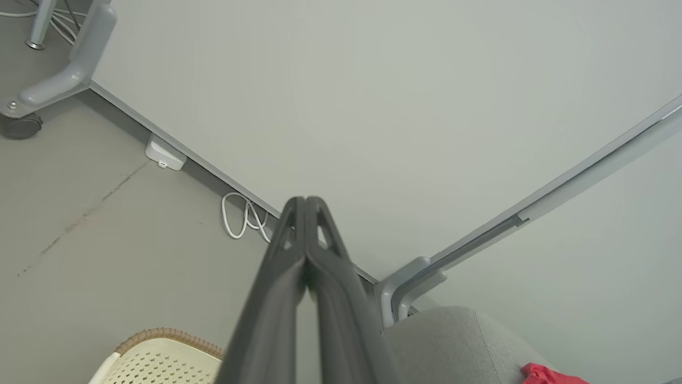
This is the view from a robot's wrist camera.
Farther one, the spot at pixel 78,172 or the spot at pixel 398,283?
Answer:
The spot at pixel 398,283.
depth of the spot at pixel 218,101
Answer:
68.2 centimeters.
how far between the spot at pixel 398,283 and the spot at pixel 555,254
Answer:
43.0 centimeters.
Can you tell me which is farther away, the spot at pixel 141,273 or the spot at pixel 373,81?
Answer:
The spot at pixel 373,81.
